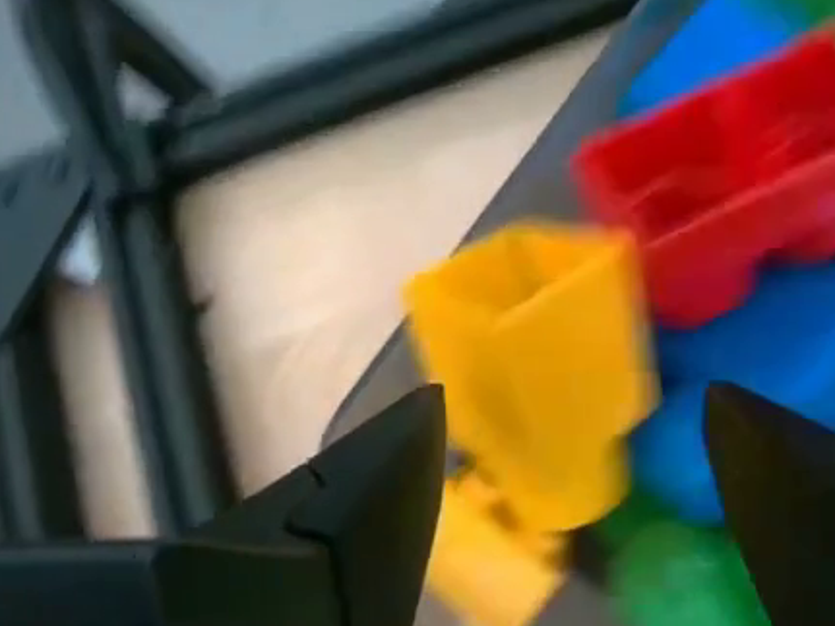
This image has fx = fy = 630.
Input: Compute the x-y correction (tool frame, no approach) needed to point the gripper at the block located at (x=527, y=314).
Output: Left 0.8 cm, up 1.7 cm.
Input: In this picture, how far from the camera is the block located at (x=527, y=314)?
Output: 10.3 cm.
